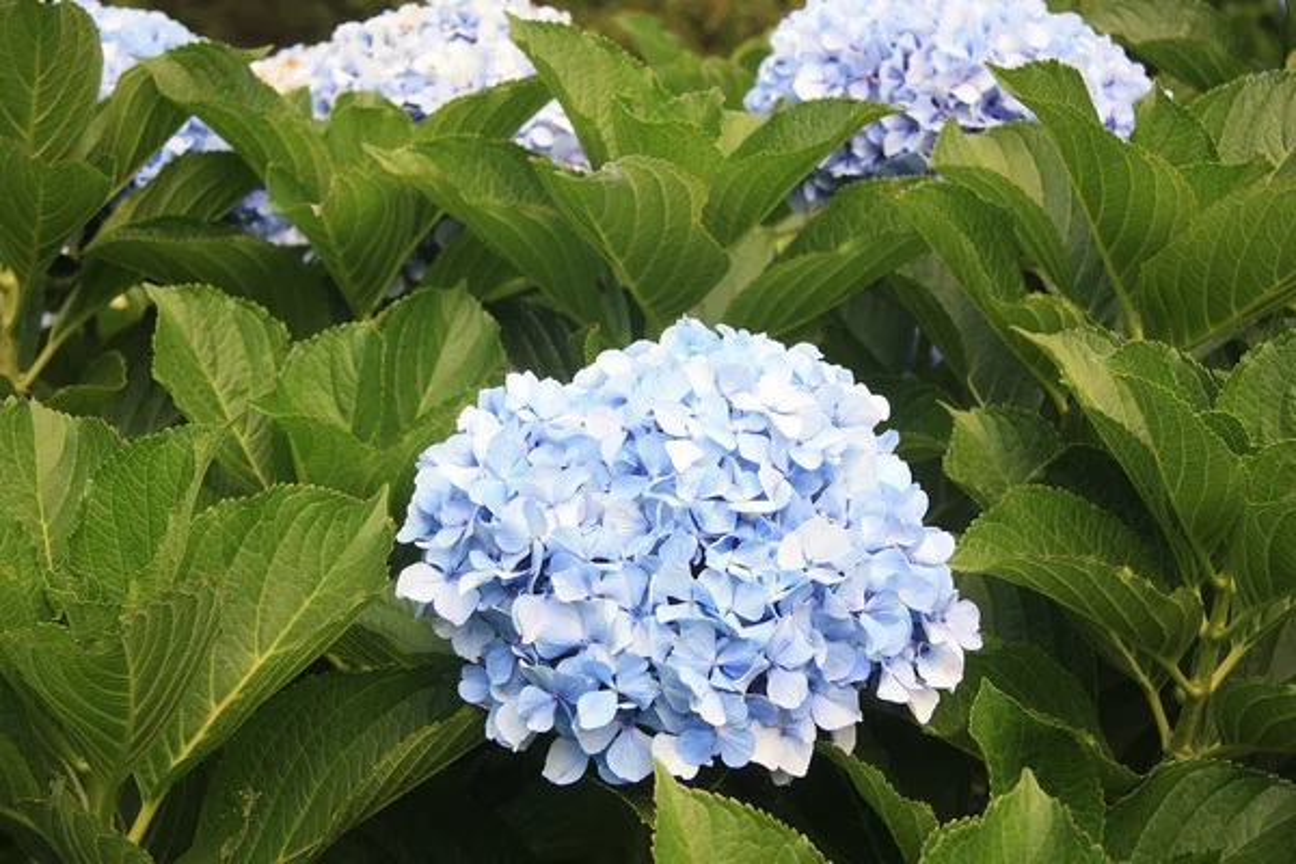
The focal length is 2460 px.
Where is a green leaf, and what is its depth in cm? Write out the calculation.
Pixel: (271, 608)
Endpoints: (150, 798), (340, 495)
Apparent size = √((340 - 150)² + (798 - 495)²) = 358 px
Physical size ≈ 11.5 cm
Distance from the camera = focal length · physical size / apparent size = 2460 · 11.5 / 358 = 79.0 cm
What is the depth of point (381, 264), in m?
1.07
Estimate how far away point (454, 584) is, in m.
0.80
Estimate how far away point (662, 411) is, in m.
0.80
